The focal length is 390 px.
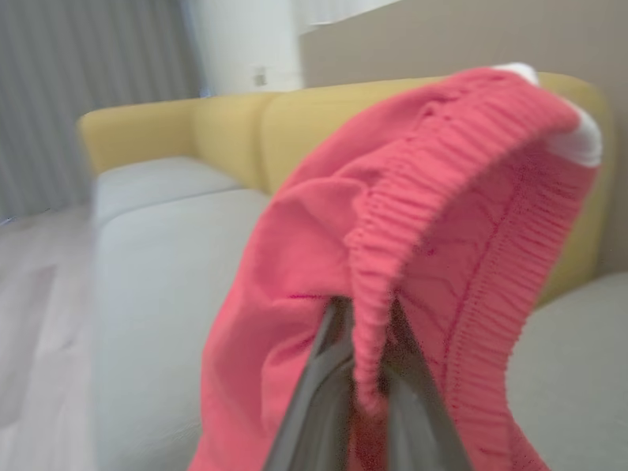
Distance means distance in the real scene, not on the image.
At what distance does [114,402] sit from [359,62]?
1279 millimetres

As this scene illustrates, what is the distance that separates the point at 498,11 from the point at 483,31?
0.06 m

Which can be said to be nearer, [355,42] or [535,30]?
[535,30]

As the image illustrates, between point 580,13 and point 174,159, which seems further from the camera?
point 174,159

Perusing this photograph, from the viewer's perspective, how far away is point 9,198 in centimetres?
315.7

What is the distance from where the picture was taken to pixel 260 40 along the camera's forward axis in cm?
214.1

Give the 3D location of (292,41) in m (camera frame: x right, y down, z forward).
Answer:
(-0.097, -0.893, 1.797)

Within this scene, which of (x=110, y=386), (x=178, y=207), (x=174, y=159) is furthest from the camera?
(x=174, y=159)

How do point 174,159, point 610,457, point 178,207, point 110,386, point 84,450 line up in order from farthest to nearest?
point 174,159 > point 178,207 > point 84,450 > point 110,386 > point 610,457

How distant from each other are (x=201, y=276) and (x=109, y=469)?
37.3cm

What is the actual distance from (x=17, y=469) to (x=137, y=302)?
0.55 metres

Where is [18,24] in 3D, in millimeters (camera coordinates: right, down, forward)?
(-2105, -1505, 2899)

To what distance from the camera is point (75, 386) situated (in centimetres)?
116.4

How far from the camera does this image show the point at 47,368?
1266mm

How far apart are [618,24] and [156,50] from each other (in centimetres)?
347.7

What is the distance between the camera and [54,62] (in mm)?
3059

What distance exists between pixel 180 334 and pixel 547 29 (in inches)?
35.74

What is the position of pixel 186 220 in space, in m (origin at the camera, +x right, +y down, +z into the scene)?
(-0.361, -0.043, 1.160)

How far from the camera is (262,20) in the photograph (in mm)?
2056

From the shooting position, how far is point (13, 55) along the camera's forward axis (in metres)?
2.94

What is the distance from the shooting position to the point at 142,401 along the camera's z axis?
52.7 cm

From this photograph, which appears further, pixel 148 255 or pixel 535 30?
pixel 148 255

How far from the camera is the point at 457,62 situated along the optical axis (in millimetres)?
981
